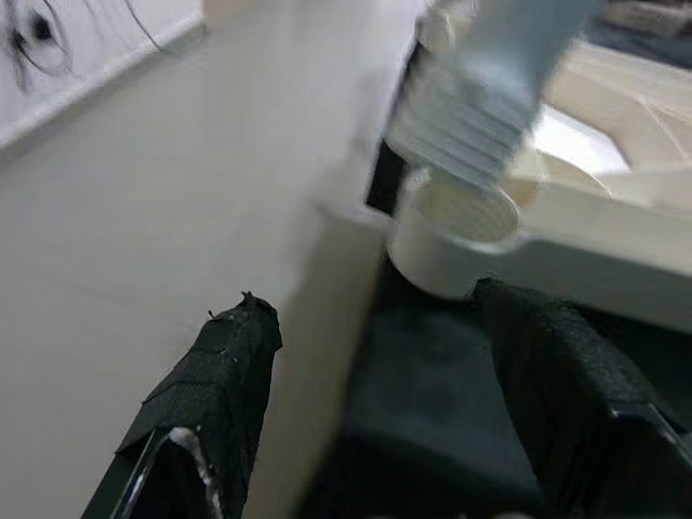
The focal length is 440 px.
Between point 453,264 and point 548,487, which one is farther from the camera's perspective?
point 453,264

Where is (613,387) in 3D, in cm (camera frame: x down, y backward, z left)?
(1.8, -6.1, -3.8)

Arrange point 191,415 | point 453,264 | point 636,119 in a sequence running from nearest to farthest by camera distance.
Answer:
point 191,415 < point 453,264 < point 636,119

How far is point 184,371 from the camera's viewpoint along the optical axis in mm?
71

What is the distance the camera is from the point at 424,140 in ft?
0.516

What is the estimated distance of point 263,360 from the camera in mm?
87

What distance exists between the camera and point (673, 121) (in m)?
0.352

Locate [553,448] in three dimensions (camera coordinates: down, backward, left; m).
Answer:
(0.031, -0.069, -0.033)

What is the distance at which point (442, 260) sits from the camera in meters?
0.197

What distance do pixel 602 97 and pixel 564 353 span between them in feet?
1.276

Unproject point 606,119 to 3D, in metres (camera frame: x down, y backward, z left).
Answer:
(-0.118, -0.374, -0.222)

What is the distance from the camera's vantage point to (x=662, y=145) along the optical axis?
12.91 inches

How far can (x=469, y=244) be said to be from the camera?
0.620 ft

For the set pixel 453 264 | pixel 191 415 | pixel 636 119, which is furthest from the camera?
pixel 636 119

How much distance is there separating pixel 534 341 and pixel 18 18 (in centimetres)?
141.2

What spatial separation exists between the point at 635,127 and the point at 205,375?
1.337ft

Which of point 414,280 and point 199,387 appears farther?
point 414,280

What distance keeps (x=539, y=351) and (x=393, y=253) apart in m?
0.150

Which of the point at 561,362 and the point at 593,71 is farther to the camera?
the point at 593,71

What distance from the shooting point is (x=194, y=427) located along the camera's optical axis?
60 mm

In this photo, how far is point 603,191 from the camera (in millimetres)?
223

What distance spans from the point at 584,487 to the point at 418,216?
0.143 metres
